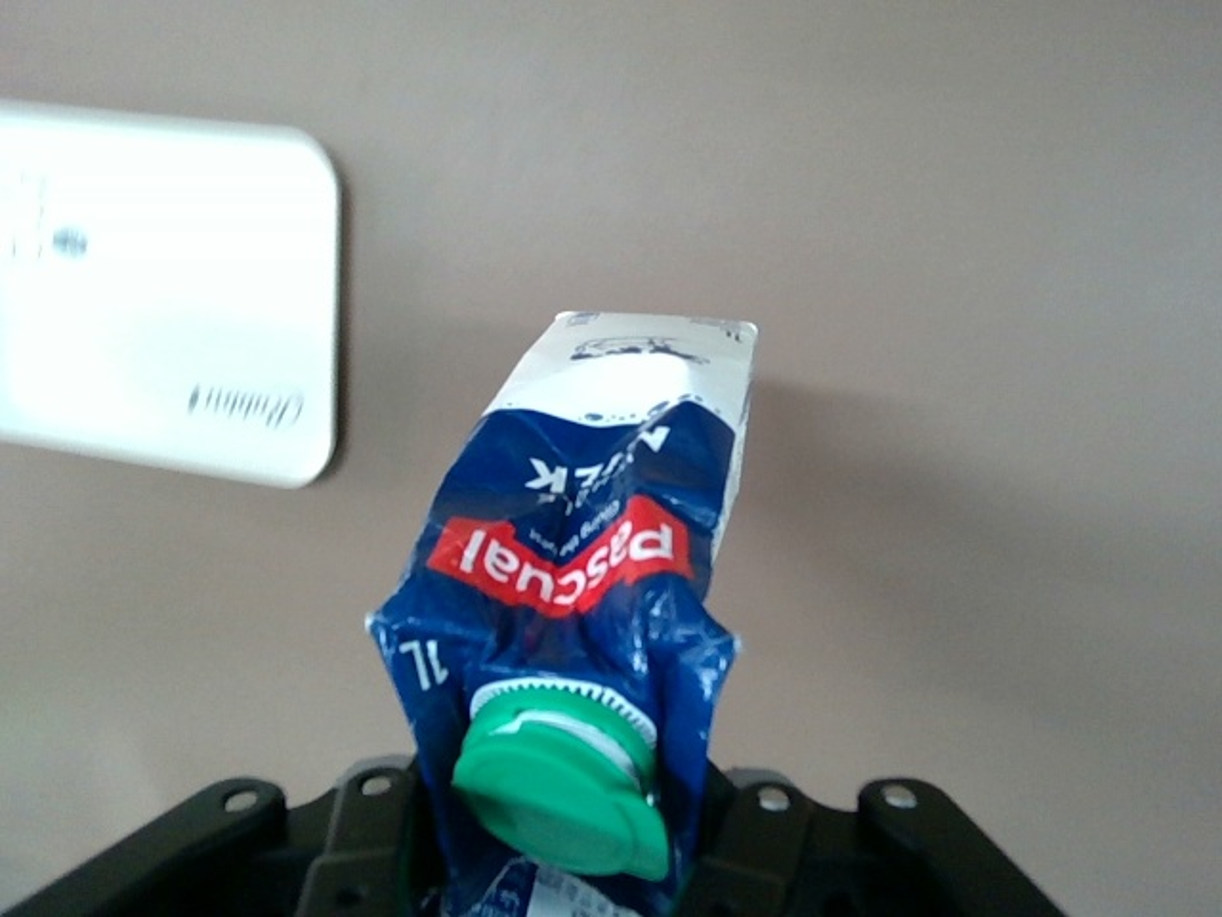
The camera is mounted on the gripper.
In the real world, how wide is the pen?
Not in the image
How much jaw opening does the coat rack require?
Can't see any coat rack
Could you estimate how far the green cap is from the camera?
10.7 centimeters
